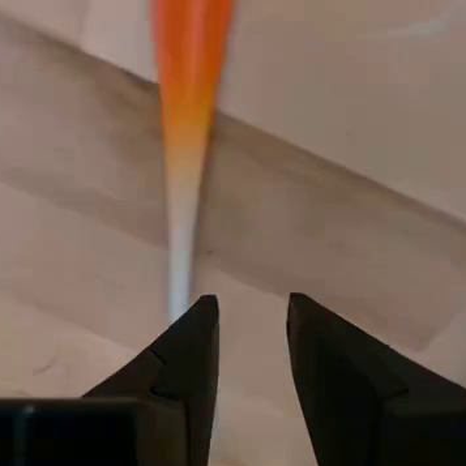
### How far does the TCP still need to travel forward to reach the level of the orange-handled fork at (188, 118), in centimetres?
1.3

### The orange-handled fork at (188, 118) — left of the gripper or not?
yes

